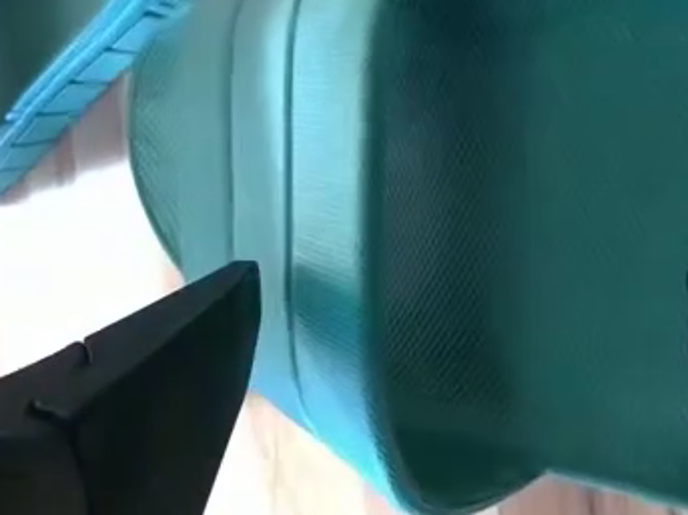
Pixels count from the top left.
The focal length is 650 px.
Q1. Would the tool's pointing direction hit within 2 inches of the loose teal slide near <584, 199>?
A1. yes

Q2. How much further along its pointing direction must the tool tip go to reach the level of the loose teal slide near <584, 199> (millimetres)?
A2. Estimated 13 millimetres.

